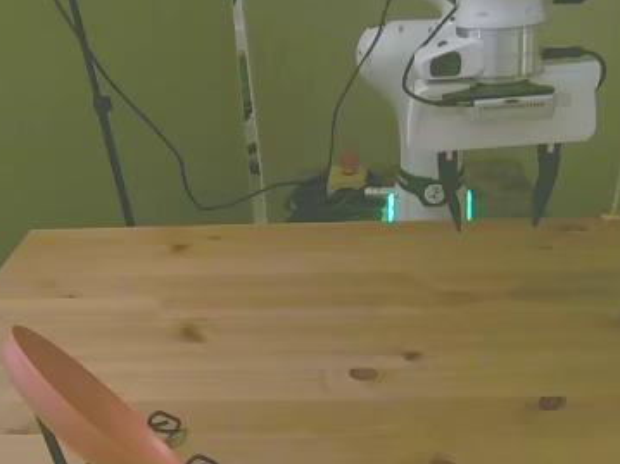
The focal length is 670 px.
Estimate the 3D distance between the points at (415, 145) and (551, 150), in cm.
14.6
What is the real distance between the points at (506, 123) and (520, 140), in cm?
2.4
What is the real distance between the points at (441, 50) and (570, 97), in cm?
14.0
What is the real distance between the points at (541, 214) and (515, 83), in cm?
15.7
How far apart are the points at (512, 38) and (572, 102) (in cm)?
10.4
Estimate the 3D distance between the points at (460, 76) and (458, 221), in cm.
16.7
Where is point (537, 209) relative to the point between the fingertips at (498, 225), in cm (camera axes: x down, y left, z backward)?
-1.6, -3.8, 2.3
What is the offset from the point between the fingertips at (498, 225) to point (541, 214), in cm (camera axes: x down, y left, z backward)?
-1.0, -4.3, 2.1
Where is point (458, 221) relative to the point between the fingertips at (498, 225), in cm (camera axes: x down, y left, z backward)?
-0.3, 4.8, 1.2
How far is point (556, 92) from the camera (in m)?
0.683
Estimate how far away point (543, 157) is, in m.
0.720
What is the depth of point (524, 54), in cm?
64.3
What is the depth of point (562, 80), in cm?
67.4
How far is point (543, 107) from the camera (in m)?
0.688
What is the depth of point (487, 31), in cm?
64.4
